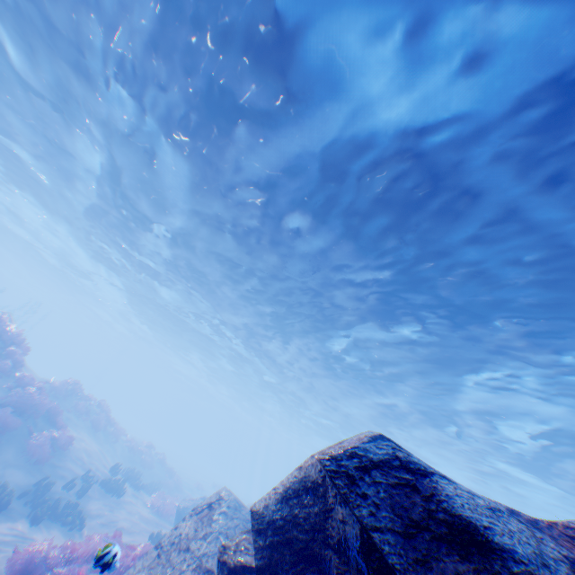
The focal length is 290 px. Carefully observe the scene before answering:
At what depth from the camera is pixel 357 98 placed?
24.8 feet

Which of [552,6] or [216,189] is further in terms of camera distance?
[216,189]

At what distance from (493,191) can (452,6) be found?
4.32m

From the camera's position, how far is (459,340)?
1314 centimetres

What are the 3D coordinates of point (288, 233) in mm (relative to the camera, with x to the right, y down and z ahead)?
(60, -2419, 12797)

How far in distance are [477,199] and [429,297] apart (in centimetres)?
484

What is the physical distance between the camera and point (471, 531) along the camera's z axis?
2.02 m

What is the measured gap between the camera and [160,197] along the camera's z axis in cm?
1522

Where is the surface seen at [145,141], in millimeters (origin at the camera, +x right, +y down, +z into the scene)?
(-6129, -6324, 12453)

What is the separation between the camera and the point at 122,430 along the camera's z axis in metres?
26.2

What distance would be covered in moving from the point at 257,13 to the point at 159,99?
5.11 m

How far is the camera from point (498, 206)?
8008 millimetres

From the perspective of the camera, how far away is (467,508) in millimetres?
2146

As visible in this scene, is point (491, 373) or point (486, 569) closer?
point (486, 569)

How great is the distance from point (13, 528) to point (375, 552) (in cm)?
1447

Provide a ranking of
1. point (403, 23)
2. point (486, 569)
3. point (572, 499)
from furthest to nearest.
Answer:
point (572, 499) > point (403, 23) > point (486, 569)

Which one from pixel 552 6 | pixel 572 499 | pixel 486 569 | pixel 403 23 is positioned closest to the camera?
pixel 486 569

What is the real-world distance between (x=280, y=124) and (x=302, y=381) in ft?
80.5

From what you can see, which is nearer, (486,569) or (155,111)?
(486,569)

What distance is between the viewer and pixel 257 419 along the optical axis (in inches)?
2643

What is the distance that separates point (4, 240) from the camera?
4212 centimetres

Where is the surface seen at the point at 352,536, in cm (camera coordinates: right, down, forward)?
(56, 214, 246)

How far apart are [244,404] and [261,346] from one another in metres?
38.0
